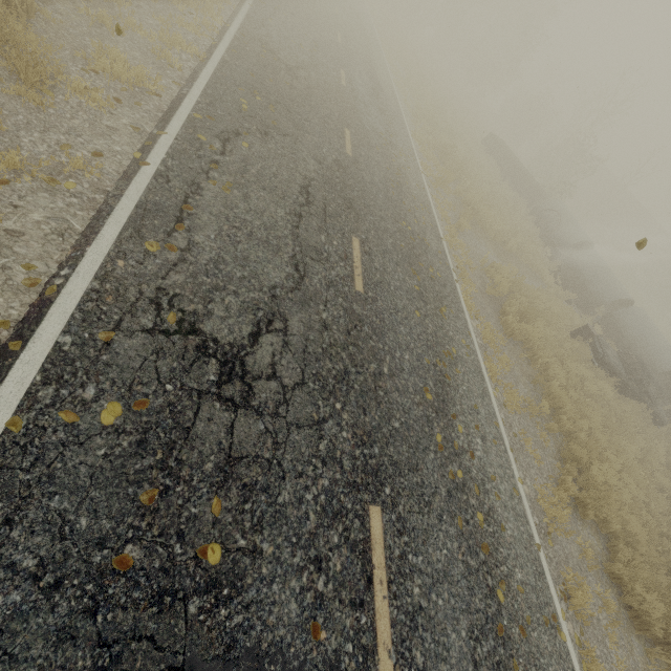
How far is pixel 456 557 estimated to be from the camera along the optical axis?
4.32 meters

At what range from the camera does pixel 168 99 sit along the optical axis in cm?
602

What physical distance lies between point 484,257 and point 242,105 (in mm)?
8657

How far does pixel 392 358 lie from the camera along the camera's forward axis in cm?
562

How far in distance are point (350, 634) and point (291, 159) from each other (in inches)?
302

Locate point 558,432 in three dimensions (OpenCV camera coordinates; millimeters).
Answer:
(5670, 2468, 8539)

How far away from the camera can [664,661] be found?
636cm

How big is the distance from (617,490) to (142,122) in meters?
12.9

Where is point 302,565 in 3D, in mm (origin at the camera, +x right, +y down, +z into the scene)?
(-315, 2194, 3199)

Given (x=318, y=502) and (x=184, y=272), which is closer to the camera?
(x=318, y=502)

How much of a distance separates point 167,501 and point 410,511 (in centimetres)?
287

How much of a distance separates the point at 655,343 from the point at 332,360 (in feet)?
60.3

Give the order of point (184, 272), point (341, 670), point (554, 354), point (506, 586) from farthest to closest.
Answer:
point (554, 354), point (506, 586), point (184, 272), point (341, 670)

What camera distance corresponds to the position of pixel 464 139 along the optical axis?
1989 cm

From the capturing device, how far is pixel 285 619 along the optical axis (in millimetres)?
2908

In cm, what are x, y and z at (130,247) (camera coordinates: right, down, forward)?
(-242, -103, 395)

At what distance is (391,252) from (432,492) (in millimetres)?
4990

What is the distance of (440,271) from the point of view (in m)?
8.82

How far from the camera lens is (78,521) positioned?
8.26 ft

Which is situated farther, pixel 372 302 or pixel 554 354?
pixel 554 354

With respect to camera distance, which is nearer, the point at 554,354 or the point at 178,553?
the point at 178,553

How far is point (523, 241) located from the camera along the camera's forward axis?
1681cm

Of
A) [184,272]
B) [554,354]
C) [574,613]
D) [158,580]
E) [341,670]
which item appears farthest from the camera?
[554,354]
